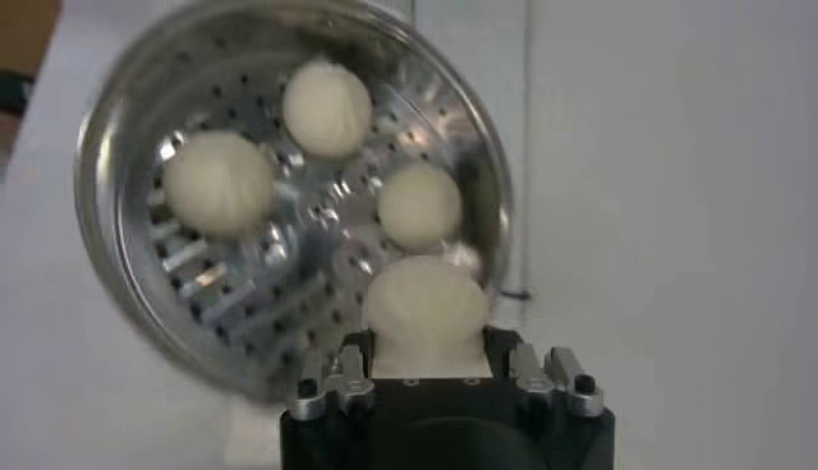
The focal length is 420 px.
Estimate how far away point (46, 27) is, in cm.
106.4
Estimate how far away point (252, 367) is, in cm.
31.2
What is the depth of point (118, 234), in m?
0.269
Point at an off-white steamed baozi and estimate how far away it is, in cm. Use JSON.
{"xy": [220, 171], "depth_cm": 28.5}
